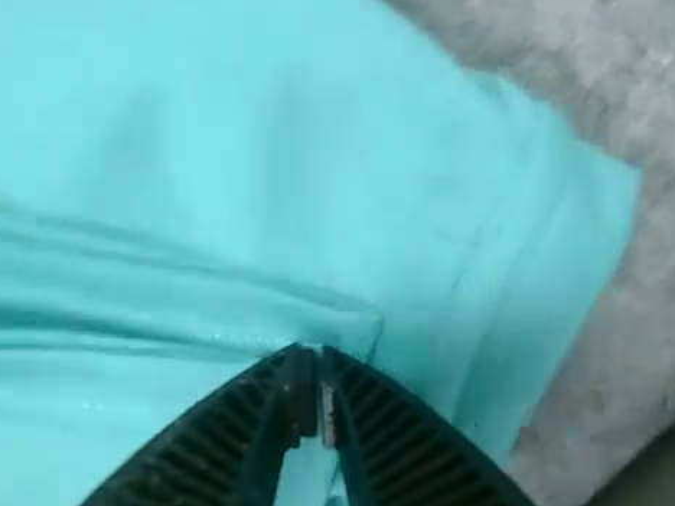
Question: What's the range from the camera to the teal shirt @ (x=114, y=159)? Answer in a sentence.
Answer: The teal shirt @ (x=114, y=159) has a depth from the camera of 118 millimeters.

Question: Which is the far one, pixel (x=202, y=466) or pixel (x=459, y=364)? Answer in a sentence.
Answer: As for pixel (x=202, y=466) and pixel (x=459, y=364), the farther away is pixel (x=459, y=364).

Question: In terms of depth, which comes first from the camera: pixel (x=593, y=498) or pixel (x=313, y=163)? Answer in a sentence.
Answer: In the comparison between pixel (x=593, y=498) and pixel (x=313, y=163), the closer to the camera is pixel (x=313, y=163).

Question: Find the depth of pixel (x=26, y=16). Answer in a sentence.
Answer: The z-distance from the camera to pixel (x=26, y=16) is 111 millimeters.

